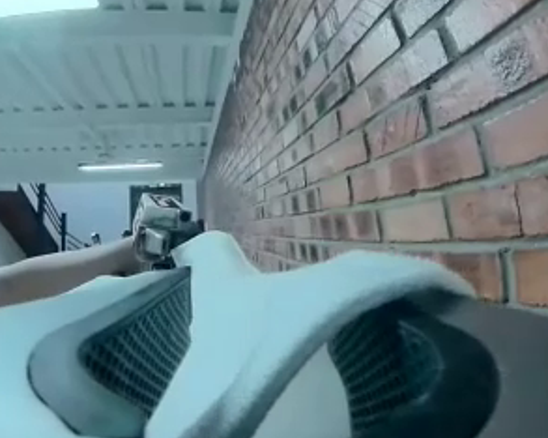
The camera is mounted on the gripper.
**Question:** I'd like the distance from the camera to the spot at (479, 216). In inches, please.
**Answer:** approx. 9.9 in

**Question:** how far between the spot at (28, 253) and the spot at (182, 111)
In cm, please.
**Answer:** approx. 657.5 cm

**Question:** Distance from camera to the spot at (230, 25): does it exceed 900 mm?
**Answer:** yes

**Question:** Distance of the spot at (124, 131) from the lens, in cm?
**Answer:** approx. 316.6 cm

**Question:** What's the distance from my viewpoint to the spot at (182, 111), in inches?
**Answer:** approx. 109.1 in

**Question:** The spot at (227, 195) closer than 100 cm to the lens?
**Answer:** no

